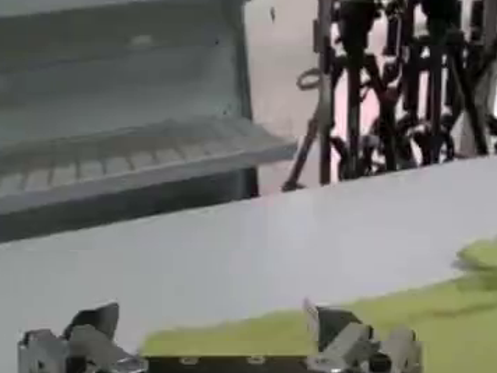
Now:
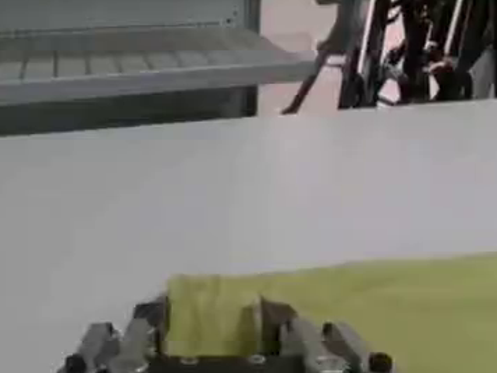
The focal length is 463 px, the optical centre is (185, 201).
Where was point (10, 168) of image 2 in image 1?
[45, 261]
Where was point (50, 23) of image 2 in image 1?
[72, 131]
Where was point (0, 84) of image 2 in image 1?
[33, 190]
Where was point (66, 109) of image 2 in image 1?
[90, 202]
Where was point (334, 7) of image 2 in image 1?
[315, 91]
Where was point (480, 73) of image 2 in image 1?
[459, 130]
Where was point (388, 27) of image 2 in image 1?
[362, 104]
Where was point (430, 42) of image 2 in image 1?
[404, 111]
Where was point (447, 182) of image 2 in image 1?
[367, 241]
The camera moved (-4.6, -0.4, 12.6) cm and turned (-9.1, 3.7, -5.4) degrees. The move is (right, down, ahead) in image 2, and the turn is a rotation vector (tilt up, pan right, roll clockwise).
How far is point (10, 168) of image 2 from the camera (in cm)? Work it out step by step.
In image 1: (45, 261)
Lens distortion: small
With the camera's turn undone = (45, 261) rotated by (9.1, -3.7, 5.4) degrees = (11, 173)
Shift in y = 173 − 168 = 5 px, too small to triangulate
Estimated depth ≈ 36.3 cm
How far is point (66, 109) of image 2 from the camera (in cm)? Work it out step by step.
In image 1: (90, 202)
Lens distortion: small
With the camera's turn undone = (90, 202) rotated by (9.1, -3.7, 5.4) degrees = (61, 117)
Shift in y = 117 − 109 = 8 px, too small to triangulate
Estimated depth ≈ 112.7 cm
